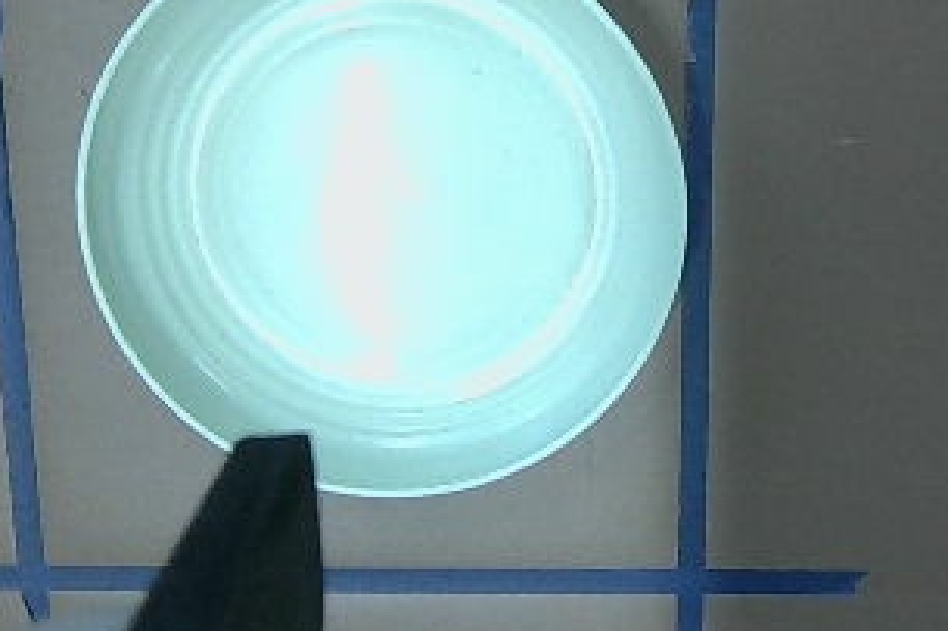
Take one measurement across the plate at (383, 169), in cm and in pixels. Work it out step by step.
Real size ~ 19.6 cm
Edges: (79, 203), (682, 203)
Size in pixels = 682 - 79 = 603 px
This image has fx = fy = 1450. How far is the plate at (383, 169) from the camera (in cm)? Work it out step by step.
Distance from the camera = focal length * real size / size in pixels = 1450 * 19.6 / 603 = 47.1 cm
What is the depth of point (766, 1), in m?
0.481
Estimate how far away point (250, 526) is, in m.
0.125
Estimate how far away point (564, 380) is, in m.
0.492
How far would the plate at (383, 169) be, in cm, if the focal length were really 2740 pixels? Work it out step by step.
Distance from the camera = focal length * real size / size in pixels = 2740 * 19.6 / 603 = 89.1 cm
